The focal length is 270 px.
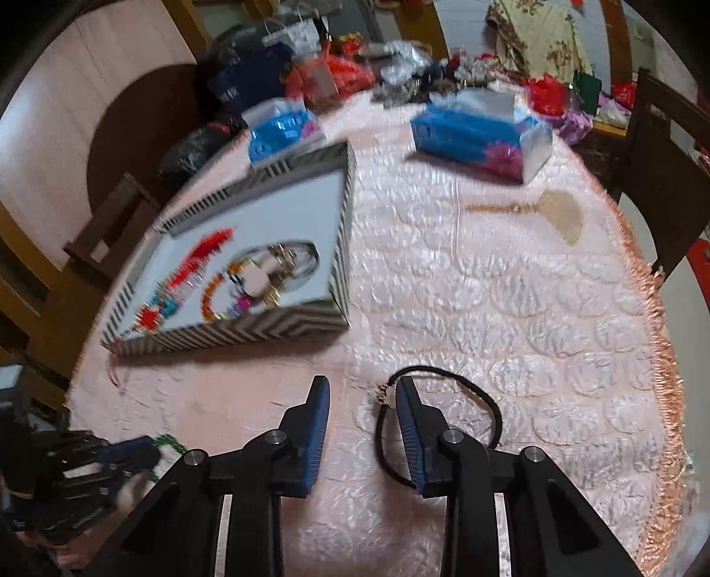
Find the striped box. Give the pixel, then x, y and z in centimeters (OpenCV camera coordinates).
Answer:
[275,328], at (-5.2, 0.9, 17.0)

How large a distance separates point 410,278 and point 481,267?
4.9 cm

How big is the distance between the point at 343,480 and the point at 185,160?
0.997 meters

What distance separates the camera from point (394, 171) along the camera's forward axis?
0.859 feet

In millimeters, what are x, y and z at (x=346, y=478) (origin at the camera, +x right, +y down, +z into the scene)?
(-5, 85, 125)

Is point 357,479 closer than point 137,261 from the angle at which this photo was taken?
Yes

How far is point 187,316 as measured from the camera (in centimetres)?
23.9

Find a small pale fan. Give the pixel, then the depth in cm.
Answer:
(554,213), 16.8 cm

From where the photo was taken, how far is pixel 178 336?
186 millimetres

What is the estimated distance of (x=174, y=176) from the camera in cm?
68.1

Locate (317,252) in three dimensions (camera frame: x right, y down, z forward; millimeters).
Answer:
(-32, -51, 219)

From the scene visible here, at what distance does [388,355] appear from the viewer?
0.156 metres

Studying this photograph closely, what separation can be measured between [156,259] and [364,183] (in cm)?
33.0

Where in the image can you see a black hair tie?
(484, 398)

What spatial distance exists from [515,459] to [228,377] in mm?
186

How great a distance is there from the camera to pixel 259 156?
0.384 meters

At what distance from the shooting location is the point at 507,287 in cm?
15.3

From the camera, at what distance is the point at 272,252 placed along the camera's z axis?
22.6 cm

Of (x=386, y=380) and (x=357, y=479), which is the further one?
(x=386, y=380)

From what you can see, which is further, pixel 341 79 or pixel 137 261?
pixel 341 79
